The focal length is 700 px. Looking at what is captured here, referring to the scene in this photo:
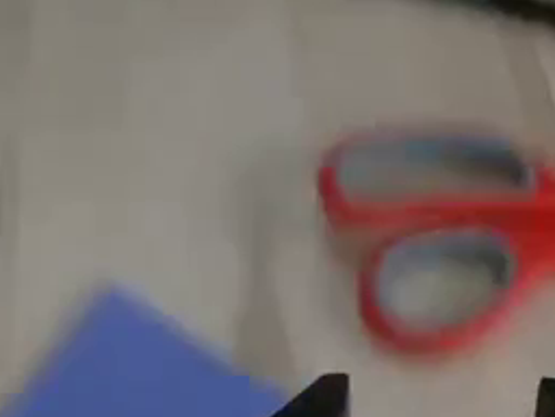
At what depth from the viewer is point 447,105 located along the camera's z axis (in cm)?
24.5

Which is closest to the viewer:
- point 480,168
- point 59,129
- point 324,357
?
point 324,357

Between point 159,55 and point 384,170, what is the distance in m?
0.091

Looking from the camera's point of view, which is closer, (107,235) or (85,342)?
(85,342)

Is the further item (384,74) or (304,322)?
(384,74)

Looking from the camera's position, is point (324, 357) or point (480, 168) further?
point (480, 168)

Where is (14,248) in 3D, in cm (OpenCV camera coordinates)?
(-7.7, 1.3, 22.4)

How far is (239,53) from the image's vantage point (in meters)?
0.261

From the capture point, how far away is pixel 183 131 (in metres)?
0.244

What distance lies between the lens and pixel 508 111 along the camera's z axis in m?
0.242

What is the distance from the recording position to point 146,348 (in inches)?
7.89

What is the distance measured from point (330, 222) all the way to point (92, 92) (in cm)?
9.4

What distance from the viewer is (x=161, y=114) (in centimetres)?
24.8

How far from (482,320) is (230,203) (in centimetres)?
8.6

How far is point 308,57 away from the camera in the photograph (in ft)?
0.849

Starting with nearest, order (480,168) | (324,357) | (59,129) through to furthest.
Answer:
(324,357)
(480,168)
(59,129)

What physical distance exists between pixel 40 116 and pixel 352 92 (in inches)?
4.07

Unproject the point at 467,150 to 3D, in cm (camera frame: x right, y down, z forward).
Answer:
(6.1, -1.8, 22.3)

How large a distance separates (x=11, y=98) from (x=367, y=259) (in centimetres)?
13.1

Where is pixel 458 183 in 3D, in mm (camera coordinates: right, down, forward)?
(57, -8, 220)

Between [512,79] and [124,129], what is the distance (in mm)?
135

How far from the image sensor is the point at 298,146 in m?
0.239

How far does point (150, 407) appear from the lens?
7.55 inches
